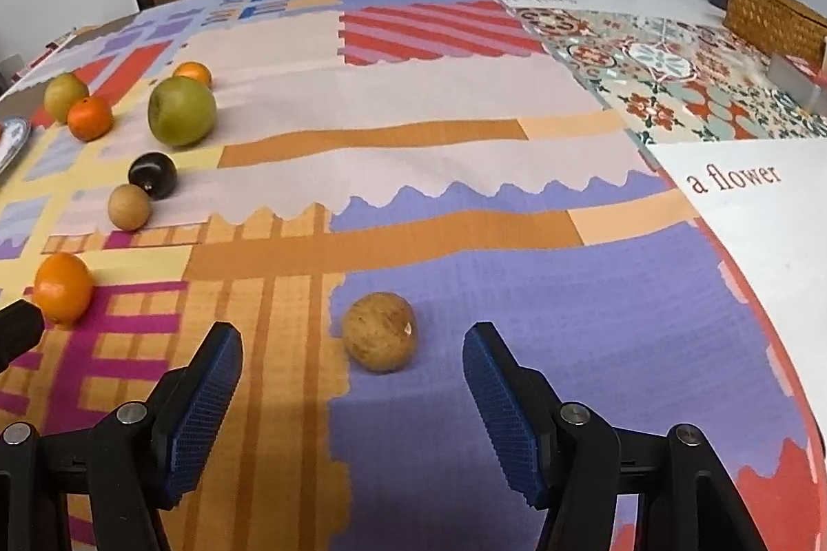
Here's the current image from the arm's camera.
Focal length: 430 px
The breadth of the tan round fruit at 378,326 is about 2.7 centimeters.
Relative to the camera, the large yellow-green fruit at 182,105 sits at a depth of 25.0 centimeters.
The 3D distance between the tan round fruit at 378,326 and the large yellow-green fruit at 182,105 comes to 19.3 centimeters.
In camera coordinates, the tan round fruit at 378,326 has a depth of 14.1 centimeters.
